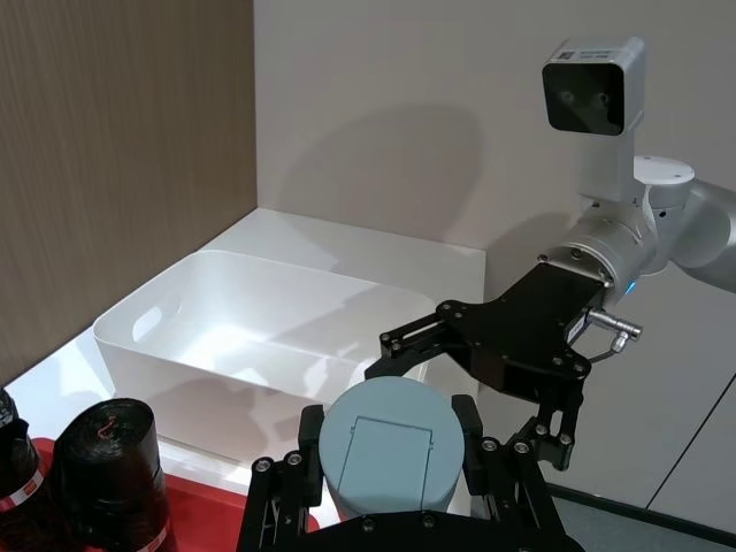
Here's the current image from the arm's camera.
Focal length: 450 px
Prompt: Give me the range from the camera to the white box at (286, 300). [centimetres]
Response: 55.0 centimetres

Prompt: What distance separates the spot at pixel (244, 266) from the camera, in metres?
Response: 0.547 metres

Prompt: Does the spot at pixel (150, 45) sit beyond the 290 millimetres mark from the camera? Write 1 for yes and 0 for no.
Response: 1

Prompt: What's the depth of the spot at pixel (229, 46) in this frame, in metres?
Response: 0.758 metres

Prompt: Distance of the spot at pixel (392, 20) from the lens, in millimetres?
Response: 756 millimetres

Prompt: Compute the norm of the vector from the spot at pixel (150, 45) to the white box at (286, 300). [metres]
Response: 0.378 metres

